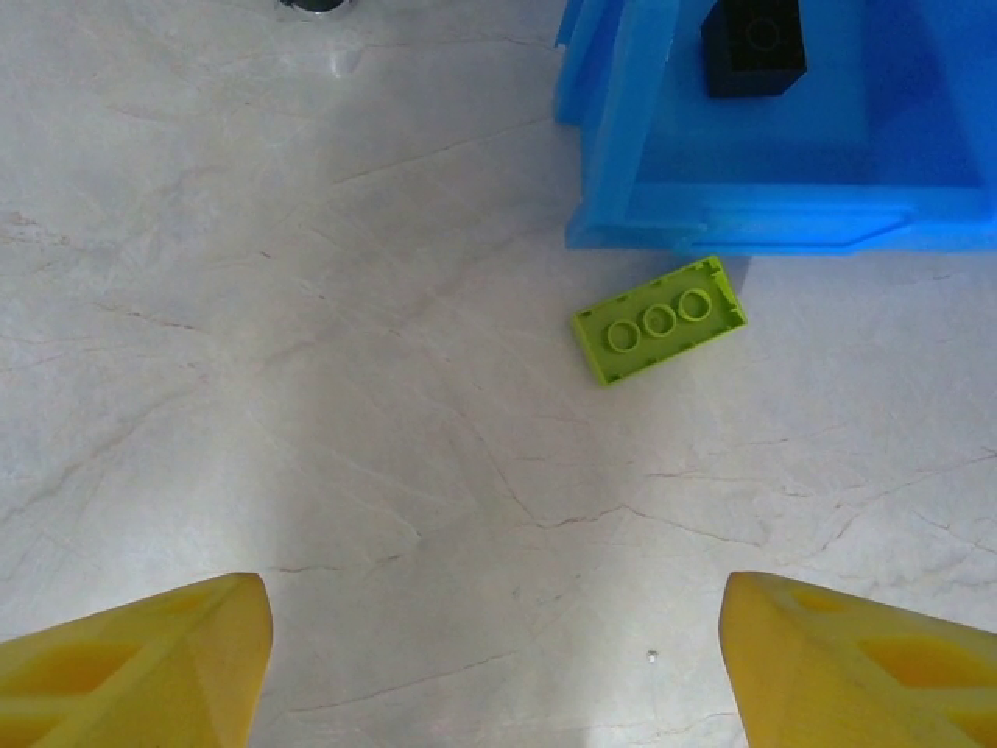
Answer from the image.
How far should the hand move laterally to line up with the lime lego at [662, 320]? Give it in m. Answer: 0.069m right
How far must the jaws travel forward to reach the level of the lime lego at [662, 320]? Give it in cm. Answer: Approx. 16.1cm
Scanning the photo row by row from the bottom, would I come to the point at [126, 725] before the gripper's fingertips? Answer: Yes
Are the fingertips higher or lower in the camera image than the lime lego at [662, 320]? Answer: Lower
